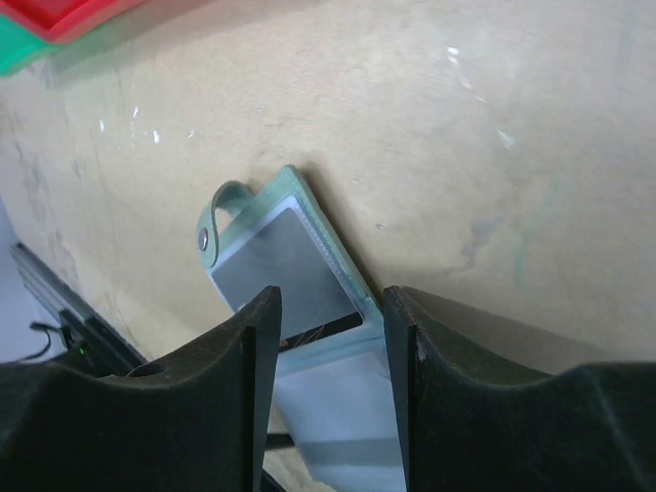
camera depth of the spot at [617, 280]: 4.0 inches.
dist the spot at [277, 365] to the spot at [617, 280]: 5.9 inches.
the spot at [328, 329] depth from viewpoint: 6.7 inches.
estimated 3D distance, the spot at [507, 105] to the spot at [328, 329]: 4.3 inches.
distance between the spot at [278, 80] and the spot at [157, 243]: 6.7 inches.
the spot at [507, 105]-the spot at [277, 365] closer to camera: The spot at [507, 105].
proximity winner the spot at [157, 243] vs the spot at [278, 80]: The spot at [278, 80].
